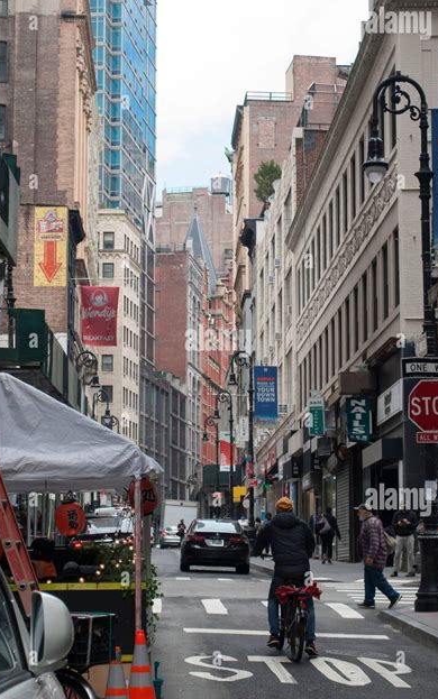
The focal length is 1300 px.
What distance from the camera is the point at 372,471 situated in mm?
39232

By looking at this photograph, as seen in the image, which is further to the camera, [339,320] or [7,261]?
[339,320]

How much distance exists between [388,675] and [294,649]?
4.31ft

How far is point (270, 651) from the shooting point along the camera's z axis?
16022mm

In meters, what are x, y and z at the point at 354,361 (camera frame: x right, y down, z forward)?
(4.50, 0.41, 43.19)

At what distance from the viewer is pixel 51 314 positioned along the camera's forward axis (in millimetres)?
76408

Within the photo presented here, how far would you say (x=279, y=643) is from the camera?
15.8 m

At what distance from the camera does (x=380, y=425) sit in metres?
38.3

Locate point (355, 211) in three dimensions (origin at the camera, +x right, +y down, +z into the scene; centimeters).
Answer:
(459, -464, 4374)

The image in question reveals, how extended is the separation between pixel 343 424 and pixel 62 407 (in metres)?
32.8

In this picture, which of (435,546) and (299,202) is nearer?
(435,546)

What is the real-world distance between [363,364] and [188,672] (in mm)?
26425

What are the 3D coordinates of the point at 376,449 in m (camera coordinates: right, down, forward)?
(4.40, 2.79, 36.18)

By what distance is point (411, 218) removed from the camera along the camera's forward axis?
34.2 meters

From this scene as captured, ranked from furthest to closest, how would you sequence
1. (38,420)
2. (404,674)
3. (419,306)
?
(419,306) → (404,674) → (38,420)

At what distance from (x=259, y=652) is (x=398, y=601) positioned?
7195mm

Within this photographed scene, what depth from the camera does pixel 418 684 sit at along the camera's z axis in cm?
1329

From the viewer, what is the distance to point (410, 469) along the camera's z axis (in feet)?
110

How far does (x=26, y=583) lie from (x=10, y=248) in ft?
65.1

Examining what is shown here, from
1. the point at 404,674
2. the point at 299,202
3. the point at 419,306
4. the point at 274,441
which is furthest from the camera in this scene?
the point at 274,441

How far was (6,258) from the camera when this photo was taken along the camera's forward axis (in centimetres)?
2629

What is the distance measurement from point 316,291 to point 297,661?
135ft

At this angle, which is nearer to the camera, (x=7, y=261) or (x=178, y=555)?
(x=7, y=261)
